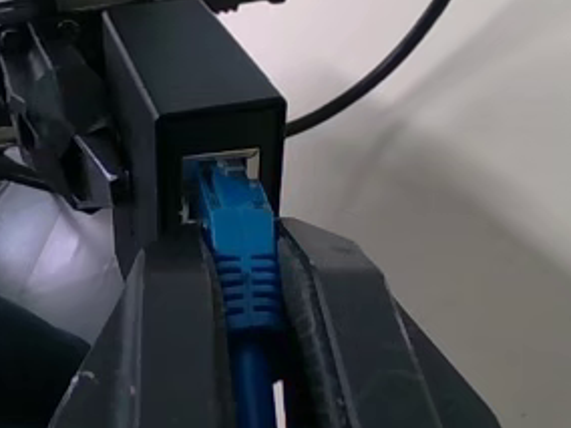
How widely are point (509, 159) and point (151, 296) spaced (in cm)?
20.1

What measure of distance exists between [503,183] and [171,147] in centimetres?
15.6

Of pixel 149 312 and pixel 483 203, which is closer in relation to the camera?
pixel 149 312

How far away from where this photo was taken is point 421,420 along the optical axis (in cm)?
6.6

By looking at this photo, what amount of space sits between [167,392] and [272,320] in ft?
0.07

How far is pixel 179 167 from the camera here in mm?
120

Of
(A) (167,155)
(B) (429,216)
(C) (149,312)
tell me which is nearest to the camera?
(C) (149,312)

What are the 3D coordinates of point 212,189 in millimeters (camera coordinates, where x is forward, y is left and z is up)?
(115, 11, 4)

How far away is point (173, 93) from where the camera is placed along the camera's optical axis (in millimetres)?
120

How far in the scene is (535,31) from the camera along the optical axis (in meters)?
0.28

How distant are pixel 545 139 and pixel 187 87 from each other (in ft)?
0.52

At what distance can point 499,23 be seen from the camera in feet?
0.97

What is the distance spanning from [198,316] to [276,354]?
0.050ft

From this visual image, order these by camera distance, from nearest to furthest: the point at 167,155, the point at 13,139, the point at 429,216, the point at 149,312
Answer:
the point at 149,312 < the point at 167,155 < the point at 13,139 < the point at 429,216

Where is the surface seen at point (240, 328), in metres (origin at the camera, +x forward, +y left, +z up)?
(0.081, 0.005, -0.012)

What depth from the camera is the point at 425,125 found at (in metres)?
0.29

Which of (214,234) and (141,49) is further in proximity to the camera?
(141,49)

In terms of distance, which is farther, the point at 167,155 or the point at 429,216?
the point at 429,216

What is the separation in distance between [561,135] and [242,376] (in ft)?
0.63

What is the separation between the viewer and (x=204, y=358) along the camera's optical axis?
0.07 metres

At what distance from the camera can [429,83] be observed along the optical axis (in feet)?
0.98

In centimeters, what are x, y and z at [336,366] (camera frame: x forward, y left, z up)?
(6.9, -0.4, -1.3)

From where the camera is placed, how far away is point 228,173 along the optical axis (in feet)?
0.39
